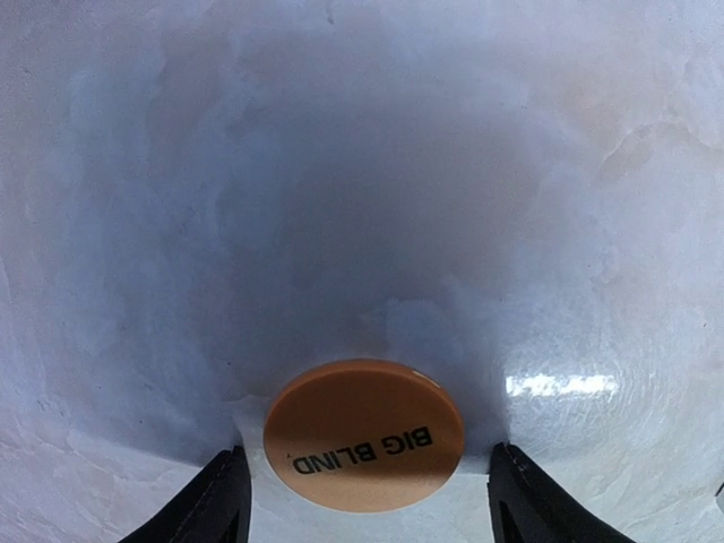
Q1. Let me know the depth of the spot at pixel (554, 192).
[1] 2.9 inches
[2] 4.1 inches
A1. 1

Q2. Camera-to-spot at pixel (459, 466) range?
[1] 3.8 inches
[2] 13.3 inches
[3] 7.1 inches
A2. 1

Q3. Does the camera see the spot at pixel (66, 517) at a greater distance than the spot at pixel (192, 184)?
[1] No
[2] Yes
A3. 2

